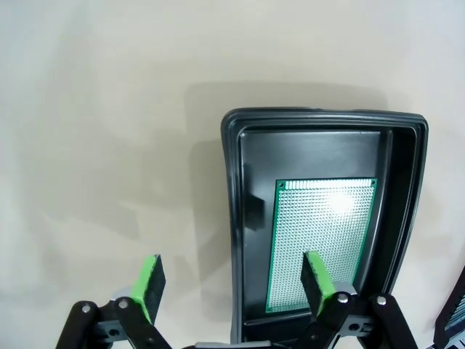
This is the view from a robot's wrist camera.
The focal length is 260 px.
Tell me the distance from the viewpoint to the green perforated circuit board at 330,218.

approx. 185mm

